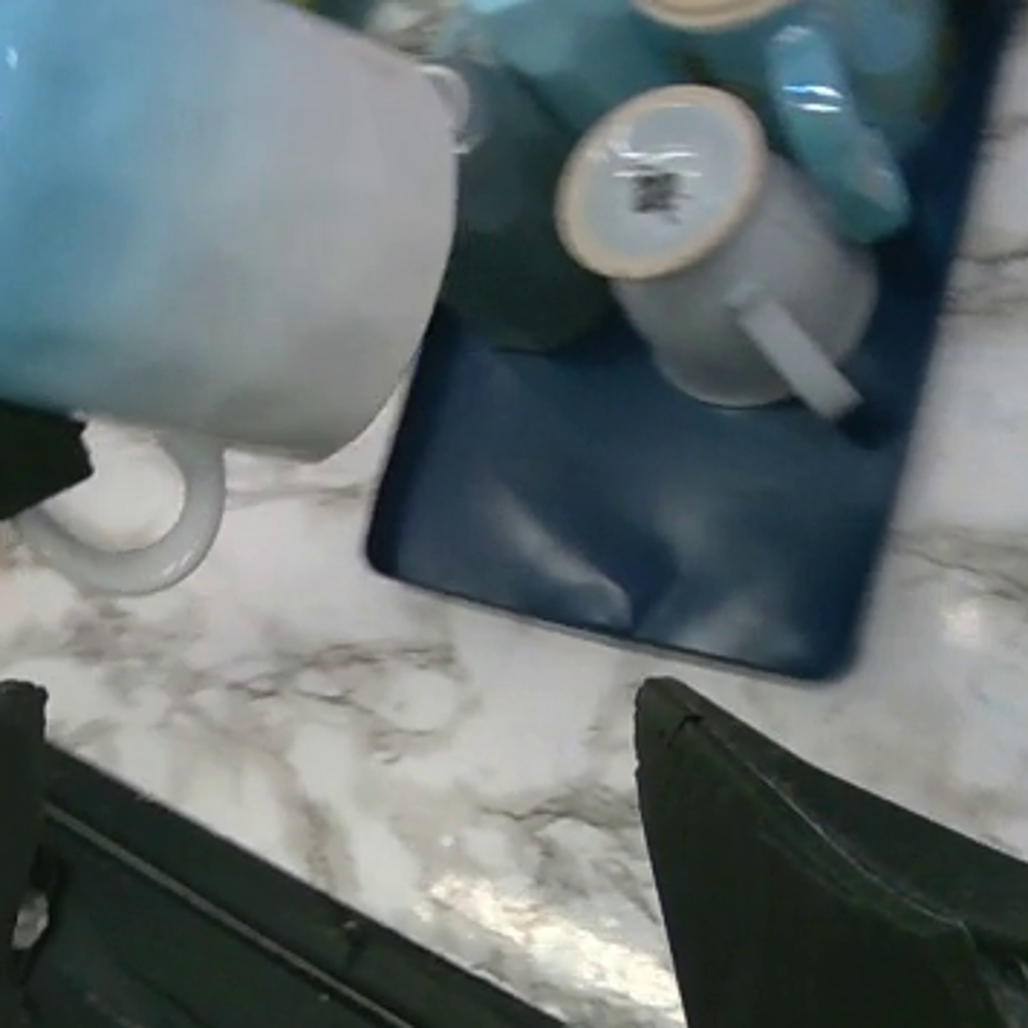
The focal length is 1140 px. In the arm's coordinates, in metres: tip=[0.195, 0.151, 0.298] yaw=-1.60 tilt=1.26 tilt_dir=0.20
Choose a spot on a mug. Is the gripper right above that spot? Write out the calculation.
Mug: pixel (752, 301)
Where the gripper would land: (873, 827)
Gap right in the image ≈ 0.001 m
Gap up in the image ≈ 0.158 m
Image right, in the arm's axes = (cos(yaw), sin(yaw)) = (cos(-1.60), sin(-1.60)) = (-0.029, -1.000)
Image up, in the arm's axes = (-sin(yaw), cos(yaw)) = (1.000, -0.029)
Move = gap right × image right + gap up × image up = 0.001 × (-0.029, -1.000) + 0.158 × (1.000, -0.029) = (0.158, -0.006) m
Goal = tip + move = (0.195, 0.151) + (0.158, -0.006) = (0.353, 0.145) m
Length of the move = √(0.158² + (-0.006)²) = 0.158 m
Lined up (within 0.02 m)? 0.158 ≥ 0.02, so no
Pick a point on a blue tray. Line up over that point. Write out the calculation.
Blue tray: pixel (564, 489)
Where the gripper would land: (873, 827)
Gap right in the image ≈ -0.100 m
Gap up in the image ≈ 0.138 m
Image right, in the arm's axes = (cos(yaw), sin(yaw)) = (cos(-1.60), sin(-1.60)) = (-0.029, -1.000)
Image up, in the arm's axes = (-sin(yaw), cos(yaw)) = (1.000, -0.029)
Move = gap right × image right + gap up × image up = -0.100 × (-0.029, -1.000) + 0.138 × (1.000, -0.029) = (0.141, 0.096) m
Goal = tip + move = (0.195, 0.151) + (0.141, 0.096) = (0.336, 0.247) m
Length of the move = √(0.141² + 0.096²) = 0.171 m
Lined up to begin with (within 0.02 m)? 0.171 ≥ 0.02, so no
